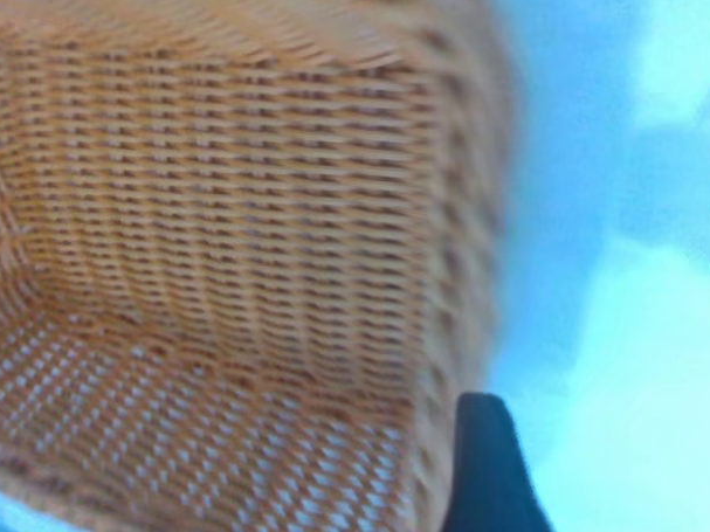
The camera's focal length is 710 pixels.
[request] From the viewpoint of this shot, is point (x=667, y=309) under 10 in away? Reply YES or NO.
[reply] YES
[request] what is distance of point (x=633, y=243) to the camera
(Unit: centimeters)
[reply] About 21.0 cm
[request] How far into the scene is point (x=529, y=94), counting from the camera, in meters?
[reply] About 0.206 m
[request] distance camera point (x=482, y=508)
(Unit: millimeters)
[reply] About 89 mm
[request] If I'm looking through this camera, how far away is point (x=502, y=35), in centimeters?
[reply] About 20.0 cm
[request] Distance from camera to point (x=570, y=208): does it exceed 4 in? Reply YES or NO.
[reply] YES
